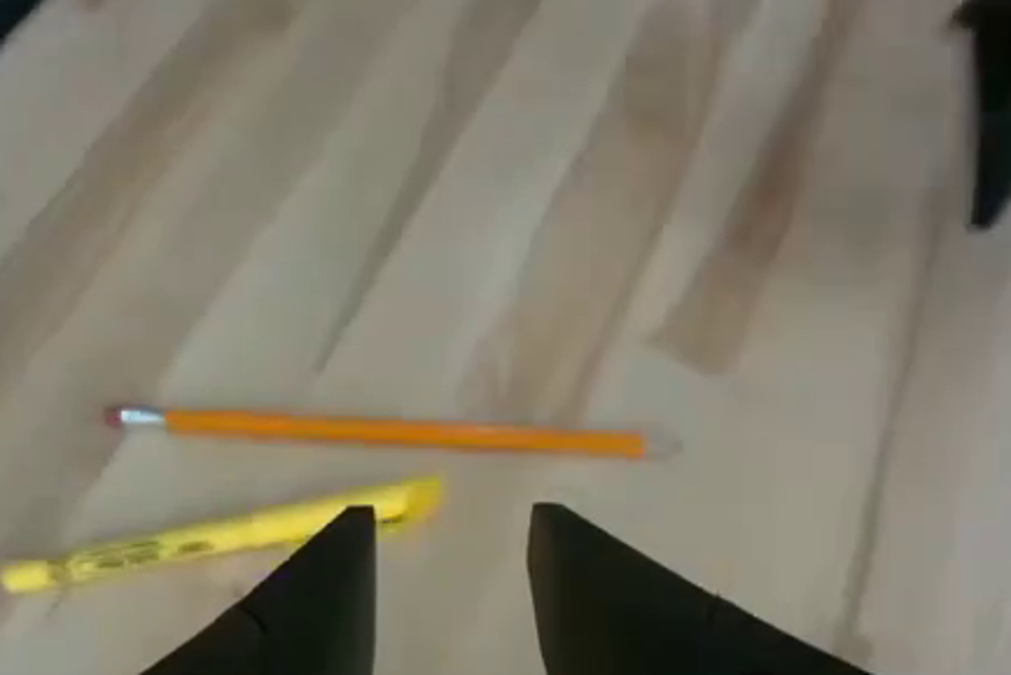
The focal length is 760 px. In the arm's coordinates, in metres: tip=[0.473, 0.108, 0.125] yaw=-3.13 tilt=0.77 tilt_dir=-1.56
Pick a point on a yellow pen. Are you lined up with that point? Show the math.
Yellow pen: at (405, 503)
Spot straight below the gripper: (431, 647)
Error right in the picture ≈ -0.009 m
Error up in the picture ≈ 0.043 m
Picture right, in the arm's axes = (cos(yaw), sin(yaw)) = (cos(-3.13), sin(-3.13)) = (-1.000, -0.012)
Picture up, in the arm's axes = (-sin(yaw), cos(yaw)) = (0.012, -1.000)
Move = error right · picture right + error up · picture up = -0.009 · (-1.000, -0.012) + 0.043 · (0.012, -1.000) = (0.010, -0.043) m
New position = tip + move = (0.473, 0.108) + (0.010, -0.043) = (0.483, 0.065) m
Length of the move = √(0.010² + (-0.043)²) = 0.044 m
Lined up (within 0.02 m)? 0.044 ≥ 0.02, so no
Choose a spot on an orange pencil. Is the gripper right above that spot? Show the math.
Orange pencil: at (232, 423)
Spot straight below the gripper: (431, 647)
Error right in the picture ≈ -0.064 m
Error up in the picture ≈ 0.068 m
Picture right, in the arm's axes = (cos(yaw), sin(yaw)) = (cos(-3.13), sin(-3.13)) = (-1.000, -0.012)
Picture up, in the arm's axes = (-sin(yaw), cos(yaw)) = (0.012, -1.000)
Move = error right · picture right + error up · picture up = -0.064 · (-1.000, -0.012) + 0.068 · (0.012, -1.000) = (0.065, -0.067) m
New position = tip + move = (0.473, 0.108) + (0.065, -0.067) = (0.538, 0.041) m
Length of the move = √(0.065² + (-0.067)²) = 0.093 m
Lined up (within 0.02 m)? 0.093 ≥ 0.02, so no
